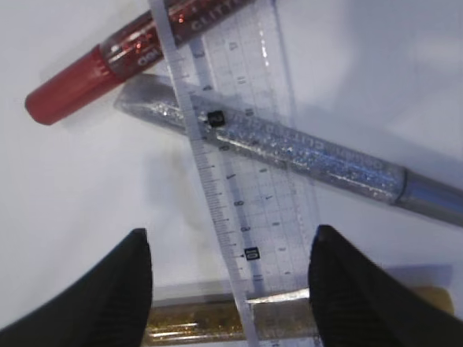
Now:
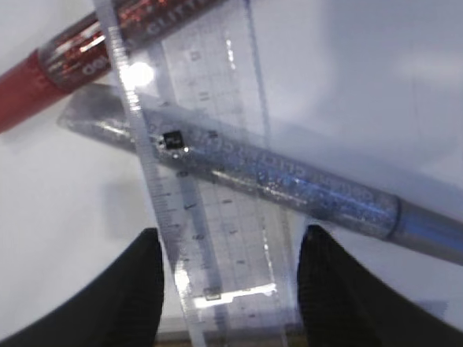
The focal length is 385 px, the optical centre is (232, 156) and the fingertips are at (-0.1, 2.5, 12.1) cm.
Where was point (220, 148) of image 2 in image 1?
[250, 125]
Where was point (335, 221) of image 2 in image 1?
[351, 189]
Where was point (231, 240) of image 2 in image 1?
[267, 205]
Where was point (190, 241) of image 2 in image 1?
[232, 206]
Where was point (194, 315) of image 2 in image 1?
[236, 273]
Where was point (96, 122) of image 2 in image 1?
[146, 104]
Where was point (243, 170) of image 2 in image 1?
[270, 144]
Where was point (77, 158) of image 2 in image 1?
[126, 138]
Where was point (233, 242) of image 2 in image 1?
[269, 207]
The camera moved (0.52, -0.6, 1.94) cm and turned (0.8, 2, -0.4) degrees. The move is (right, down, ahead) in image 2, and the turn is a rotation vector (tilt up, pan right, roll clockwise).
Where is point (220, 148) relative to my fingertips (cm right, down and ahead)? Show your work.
Match in image 1: (250, 125)
Lens distortion: small
With the camera's turn undone = (250, 125) rotated by (-0.8, -2, 0.4) degrees = (237, 131)
Disparity in x = 237 - 220 = 17 px
Pixels from centre = 237 - 232 = 5 px
Depth = (focal length * move right - pixels from centre * move ahead) / disparity = (385 * 0.52 - 5 * 1.94) / 17 = (200.2 - 9.7) / 17 = 190.5 / 17 = 11.2 cm
Right of the camera = (x - centre x) * depth / focal length = (220 - 232) * 11.2 / 385 = -0.3 cm
Down from the camera = (y - centre y) * depth / focal length = (148 - 156) * 11.2 / 385 = -0.2 cm
Offset = (right, down, depth) - fingertips = (-0.3, -0.2, 11.2) - (-0.1, 2.5, 12.1) = (-0.2, -2.7, -0.9) cm
Between the fingers? no
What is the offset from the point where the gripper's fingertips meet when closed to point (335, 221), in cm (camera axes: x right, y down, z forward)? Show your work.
Match in image 1: (351, 189)
Lens distortion: small
With the camera's turn undone = (351, 189) rotated by (-0.8, -2, 0.4) degrees = (336, 195)
Disparity in y = 195 - 221 = -26 px
Pixels from centre = 195 - 156 = 39 px
Depth = (focal length * move down - pixels from centre * move ahead) / disparity = (385 * (-0.6) - 39 * 1.94) / (-26) = (-231 - 75.66) / (-26) = -306.66 / (-26) = 11.8 cm
Right of the camera = (x - centre x) * depth / focal length = (335 - 232) * 11.8 / 385 = 3.2 cm
Down from the camera = (y - centre y) * depth / focal length = (221 - 156) * 11.8 / 385 = 2.0 cm
Offset = (right, down, depth) - fingertips = (3.2, 2.0, 11.8) - (-0.1, 2.5, 12.1) = (3.3, -0.5, -0.3) cm
Between the fingers? maybe
